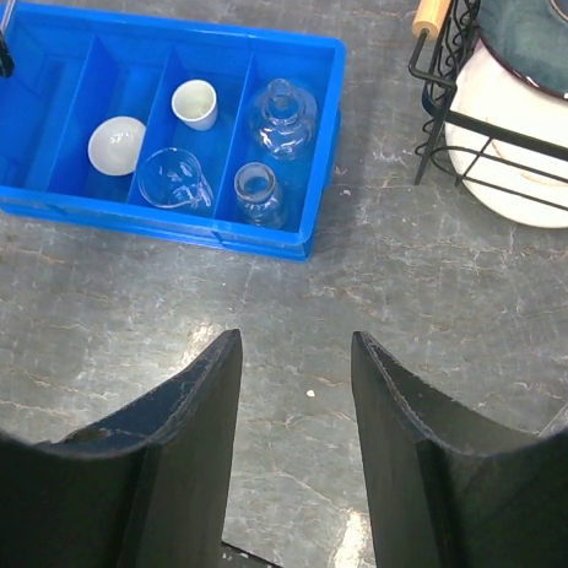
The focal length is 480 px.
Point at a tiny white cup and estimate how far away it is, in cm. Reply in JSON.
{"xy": [194, 102], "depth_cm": 48.8}
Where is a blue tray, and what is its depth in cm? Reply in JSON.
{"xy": [90, 65], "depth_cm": 48.2}
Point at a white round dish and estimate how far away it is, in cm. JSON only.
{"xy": [117, 139], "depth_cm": 49.0}
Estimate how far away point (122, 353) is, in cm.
47.0
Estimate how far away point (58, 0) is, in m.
0.565
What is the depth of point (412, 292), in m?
0.466
